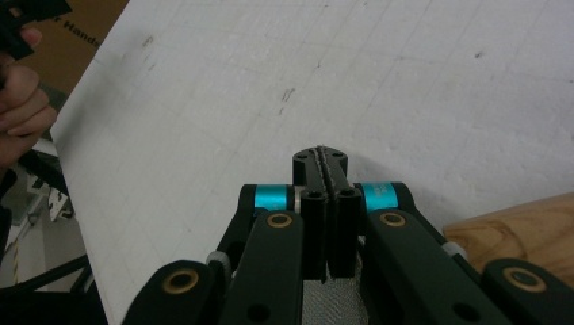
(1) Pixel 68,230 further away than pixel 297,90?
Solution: yes
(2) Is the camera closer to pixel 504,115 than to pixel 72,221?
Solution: yes
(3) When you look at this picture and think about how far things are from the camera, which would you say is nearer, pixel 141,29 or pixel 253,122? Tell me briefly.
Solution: I'd say pixel 253,122.
